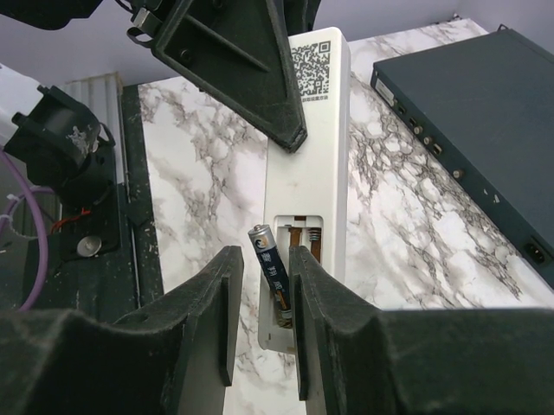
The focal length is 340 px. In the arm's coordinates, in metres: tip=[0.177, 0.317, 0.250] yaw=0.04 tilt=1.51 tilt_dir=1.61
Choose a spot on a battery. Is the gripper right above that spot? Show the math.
Battery: pixel (260, 235)
Where the gripper would land: (265, 254)
Error right in the picture ≈ -0.002 m
Error up in the picture ≈ 0.004 m
Picture right, in the arm's axes = (cos(yaw), sin(yaw)) = (cos(0.04), sin(0.04)) = (0.999, 0.040)
Picture up, in the arm's axes = (-sin(yaw), cos(yaw)) = (-0.040, 0.999)
Move = error right × picture right + error up × picture up = -0.002 × (0.999, 0.040) + 0.004 × (-0.040, 0.999) = (-0.002, 0.004) m
New position = tip + move = (0.177, 0.317) + (-0.002, 0.004) = (0.175, 0.321) m
Distance to move = √((-0.002)² + 0.004²) = 0.004 m
Lined up (within 0.02 m)? 0.004 < 0.02, so yes
